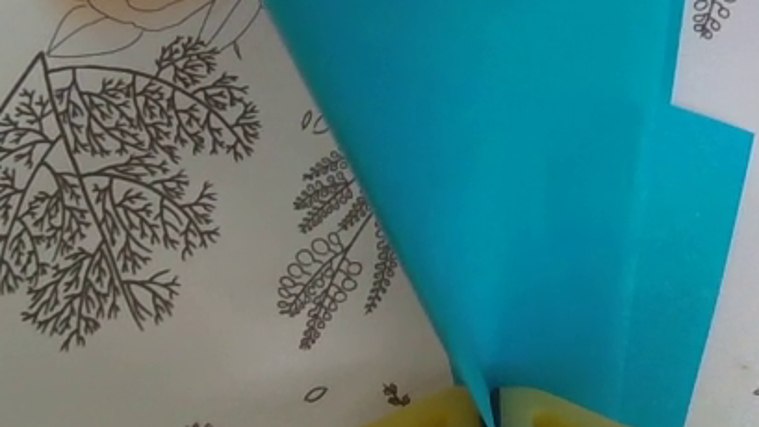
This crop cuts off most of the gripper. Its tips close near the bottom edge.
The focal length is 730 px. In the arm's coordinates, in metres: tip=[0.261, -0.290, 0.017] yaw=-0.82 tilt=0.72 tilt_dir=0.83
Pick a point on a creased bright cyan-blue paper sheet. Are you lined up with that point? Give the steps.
Creased bright cyan-blue paper sheet: pixel (548, 143)
Where the gripper would land, going straight down: (493, 421)
Offset right in the picture ~ 0.009 m
Offset up in the picture ~ 0.036 m
Picture right, in the arm's axes = (cos(yaw), sin(yaw)) = (cos(-0.82), sin(-0.82)) = (0.682, -0.731)
Picture up, in the arm's axes = (-sin(yaw), cos(yaw)) = (0.731, 0.682)
Move = offset right * picture right + offset up * picture up = 0.009 * (0.682, -0.731) + 0.036 * (0.731, 0.682) = (0.032, 0.018) m
Goal = tip + move = (0.261, -0.290) + (0.032, 0.018) = (0.293, -0.272) m
Length of the move = sqrt(0.032**2 + 0.018**2) = 0.037 m
Lined up (within 0.02 m)? 0.037 >= 0.02, so no
